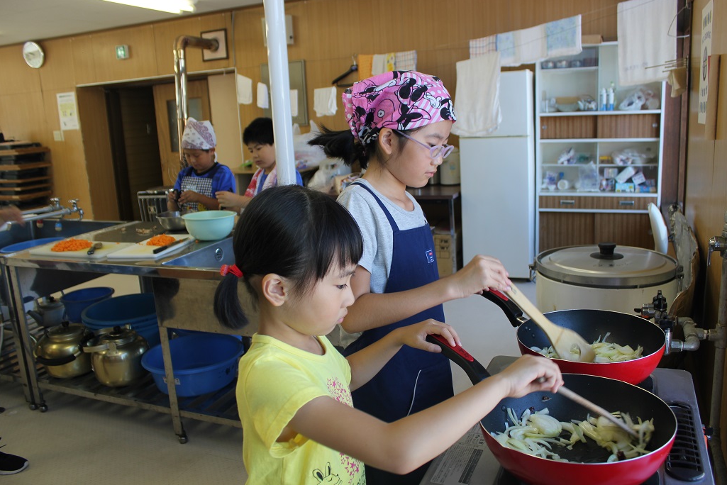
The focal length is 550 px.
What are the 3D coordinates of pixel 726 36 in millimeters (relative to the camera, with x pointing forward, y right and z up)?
(1472, 982, 557)

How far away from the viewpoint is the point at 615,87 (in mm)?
4647

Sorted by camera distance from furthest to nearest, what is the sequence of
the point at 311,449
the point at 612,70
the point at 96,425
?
the point at 612,70 → the point at 96,425 → the point at 311,449

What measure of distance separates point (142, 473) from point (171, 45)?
17.2 feet

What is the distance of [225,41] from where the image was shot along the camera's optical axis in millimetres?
5949

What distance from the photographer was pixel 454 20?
5.03 metres

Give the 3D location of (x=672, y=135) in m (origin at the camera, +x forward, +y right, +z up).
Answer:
(4.47, 2.53, 0.88)

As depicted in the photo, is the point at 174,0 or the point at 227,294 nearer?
the point at 227,294

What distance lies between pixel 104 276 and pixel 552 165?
455 cm

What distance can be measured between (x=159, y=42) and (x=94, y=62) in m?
1.09

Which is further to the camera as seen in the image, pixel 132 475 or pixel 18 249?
pixel 18 249

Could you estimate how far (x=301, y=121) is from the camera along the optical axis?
5771 millimetres

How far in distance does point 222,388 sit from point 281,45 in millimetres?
1636

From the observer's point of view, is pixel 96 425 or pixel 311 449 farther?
pixel 96 425

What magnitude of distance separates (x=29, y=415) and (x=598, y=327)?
2.86m

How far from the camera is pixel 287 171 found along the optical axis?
7.32 feet

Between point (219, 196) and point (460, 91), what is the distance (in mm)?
2427

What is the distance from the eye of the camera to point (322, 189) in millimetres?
4825

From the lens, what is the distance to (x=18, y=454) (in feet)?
8.22

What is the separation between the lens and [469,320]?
3.95 metres

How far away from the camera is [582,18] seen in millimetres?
4577

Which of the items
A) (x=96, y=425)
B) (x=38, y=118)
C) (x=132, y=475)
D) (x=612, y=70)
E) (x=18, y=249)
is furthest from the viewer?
(x=38, y=118)

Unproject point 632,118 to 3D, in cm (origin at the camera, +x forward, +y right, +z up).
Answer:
(452, 223, 103)
